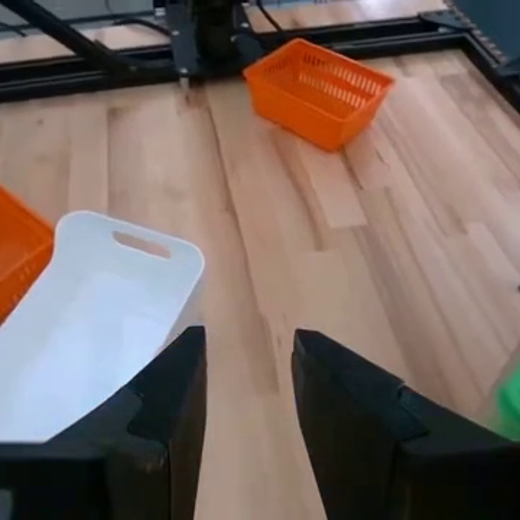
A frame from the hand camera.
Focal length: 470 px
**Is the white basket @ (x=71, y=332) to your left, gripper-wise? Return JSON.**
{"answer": true}

